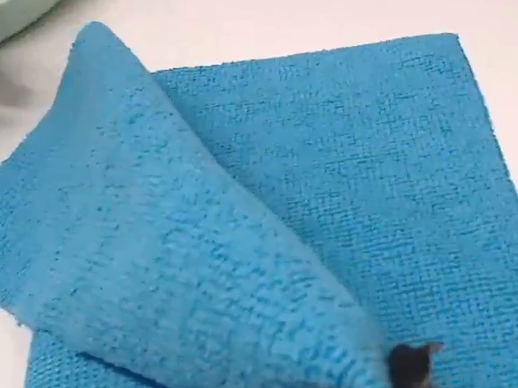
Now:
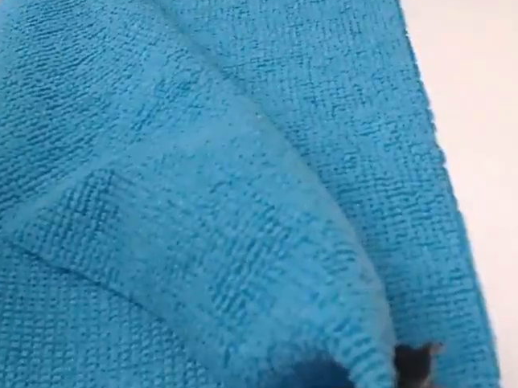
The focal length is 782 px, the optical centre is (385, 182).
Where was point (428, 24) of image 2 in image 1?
[511, 121]
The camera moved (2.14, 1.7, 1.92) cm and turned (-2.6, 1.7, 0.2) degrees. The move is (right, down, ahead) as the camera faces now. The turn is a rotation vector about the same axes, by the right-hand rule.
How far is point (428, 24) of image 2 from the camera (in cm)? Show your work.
Same point in image 1: (511, 121)
Lens distortion: small
Without the rotation = (511, 121) rotated by (2.6, -1.7, -0.2) degrees = (488, 85)
Disparity in y = 85 - 24 = 61 px
Pixels from centre = 85 - 182 = -97 px
Depth = (focal length * move down - pixels from centre * move ahead) / disparity = (782 * 1.7 - (-97) * 1.92) / 61 = (1329.4 - (-186.24)) / 61 = 1515.64 / 61 = 24.8 cm
